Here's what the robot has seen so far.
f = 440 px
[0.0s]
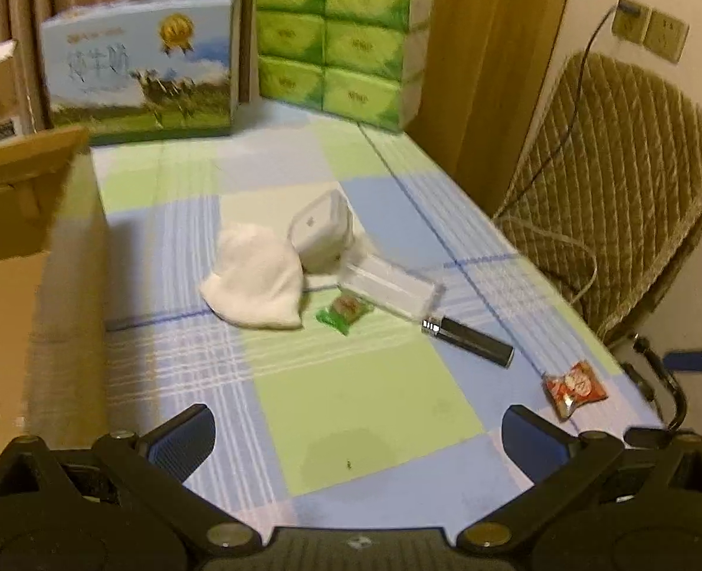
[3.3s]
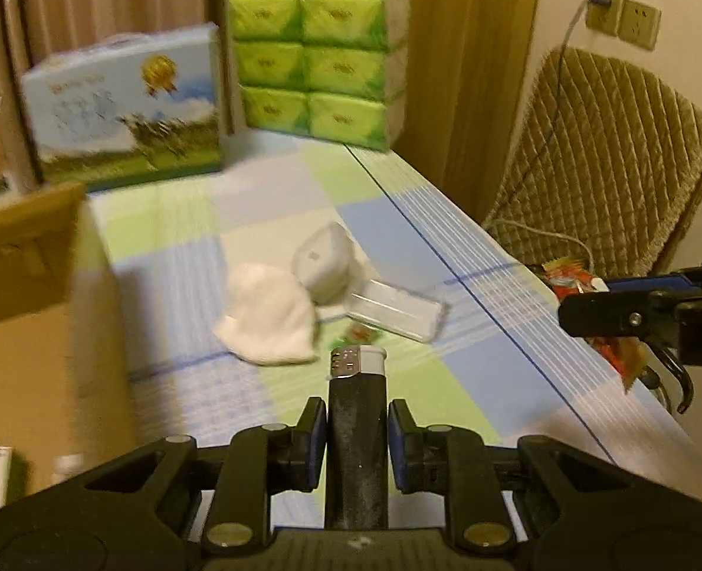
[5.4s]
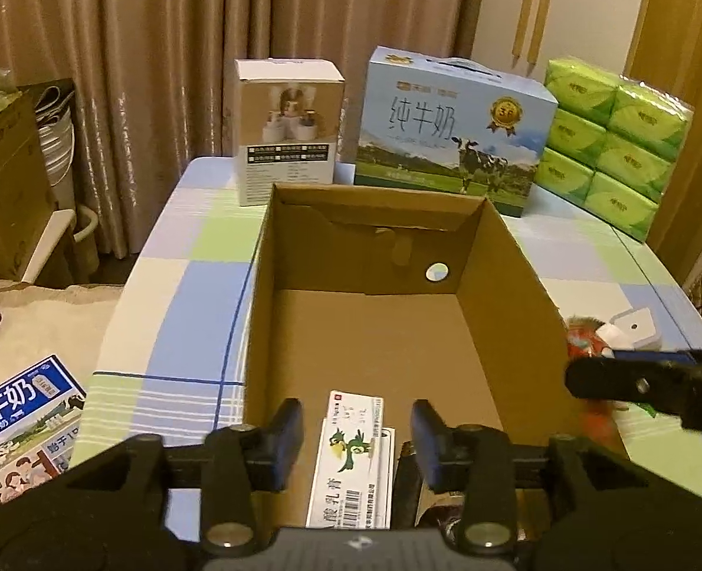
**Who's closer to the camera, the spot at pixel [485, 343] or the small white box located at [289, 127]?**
The spot at pixel [485, 343] is nearer the lens.

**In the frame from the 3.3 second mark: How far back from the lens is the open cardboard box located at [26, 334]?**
The depth is 36.3 centimeters.

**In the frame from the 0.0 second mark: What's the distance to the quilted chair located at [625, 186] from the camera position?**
About 69.2 centimeters.

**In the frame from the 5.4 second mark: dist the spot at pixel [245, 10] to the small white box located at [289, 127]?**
~94.6 centimeters

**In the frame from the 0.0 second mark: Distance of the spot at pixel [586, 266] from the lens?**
Depth: 79.2 centimeters.

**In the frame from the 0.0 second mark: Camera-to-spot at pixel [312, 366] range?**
I'd say 33.1 centimeters.

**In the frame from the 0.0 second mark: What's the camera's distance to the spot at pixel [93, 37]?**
43.8 centimeters, roughly.

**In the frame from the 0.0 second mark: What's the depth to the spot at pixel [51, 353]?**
The camera is 18.1 centimeters from the spot at pixel [51, 353].

